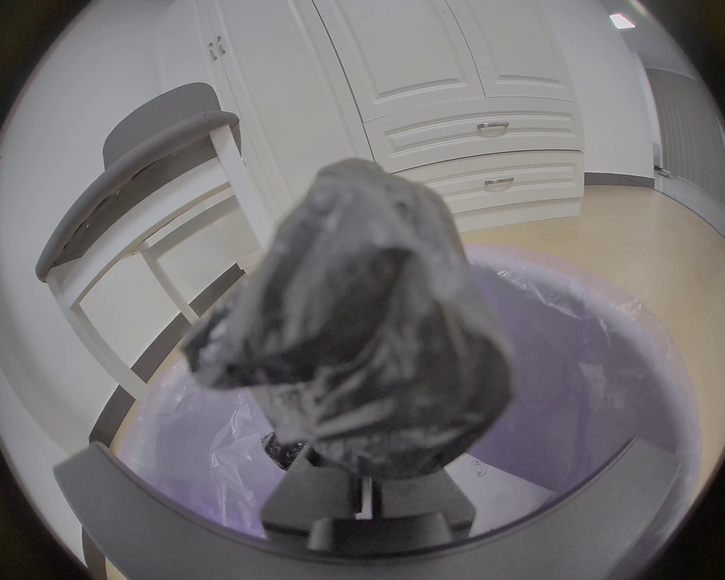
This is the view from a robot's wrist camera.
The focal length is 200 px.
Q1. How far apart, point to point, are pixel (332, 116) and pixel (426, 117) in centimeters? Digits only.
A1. 29.2

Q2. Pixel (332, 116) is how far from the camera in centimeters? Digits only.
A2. 49.2

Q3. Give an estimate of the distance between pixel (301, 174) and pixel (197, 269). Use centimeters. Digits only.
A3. 76.2

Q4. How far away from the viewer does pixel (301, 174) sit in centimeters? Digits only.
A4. 62.1

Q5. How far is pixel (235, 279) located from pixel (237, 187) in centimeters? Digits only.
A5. 111.0

